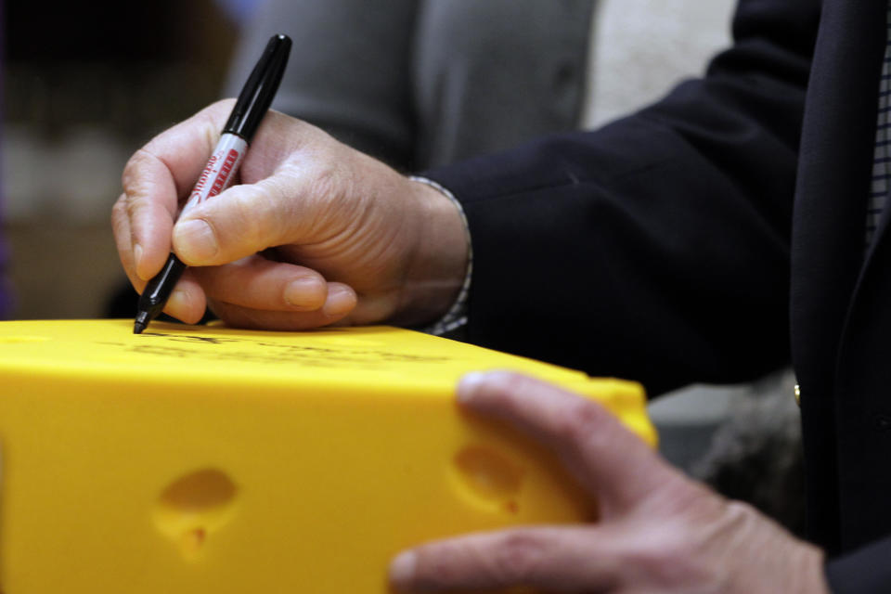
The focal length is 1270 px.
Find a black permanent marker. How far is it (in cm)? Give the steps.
Location: (222, 163)
Endpoints: (135, 333), (286, 35)
Apparent size = sqrt((286 - 135)^2 + (333 - 35)^2) = 334 px
Real size: about 13.2 cm
Depth = focal length * real size / apparent size = 1270 * 13.2 / 334 = 50.2 cm
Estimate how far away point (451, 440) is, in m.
0.370
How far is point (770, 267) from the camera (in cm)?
57.1
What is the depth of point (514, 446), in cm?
36.8
